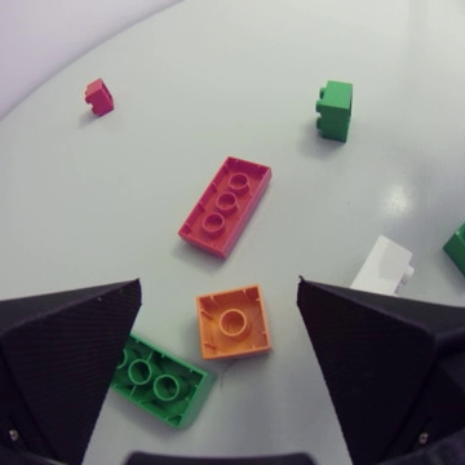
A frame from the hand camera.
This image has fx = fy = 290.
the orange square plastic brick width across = 3 cm
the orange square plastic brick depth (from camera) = 12 cm
